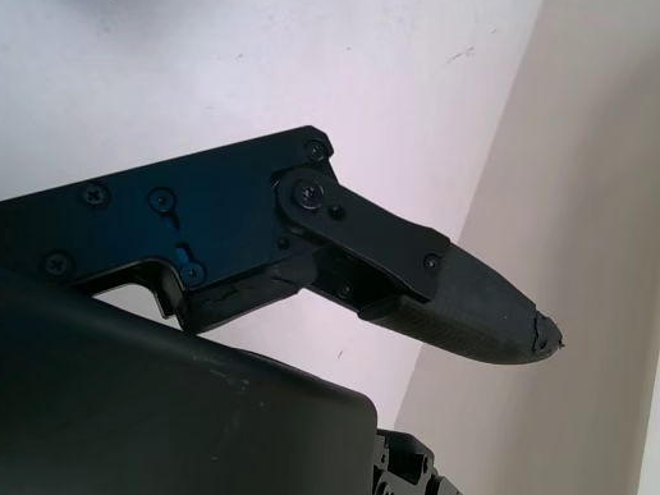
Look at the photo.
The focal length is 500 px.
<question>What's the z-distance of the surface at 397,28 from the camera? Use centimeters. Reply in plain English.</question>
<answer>39.3 cm or so.</answer>
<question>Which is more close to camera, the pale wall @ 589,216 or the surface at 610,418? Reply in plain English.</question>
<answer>Looks like the surface at 610,418.</answer>
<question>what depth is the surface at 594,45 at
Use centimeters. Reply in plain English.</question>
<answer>80.3 cm or so.</answer>
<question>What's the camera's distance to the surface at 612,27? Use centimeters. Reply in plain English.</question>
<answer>Depth: 80.7 cm.</answer>
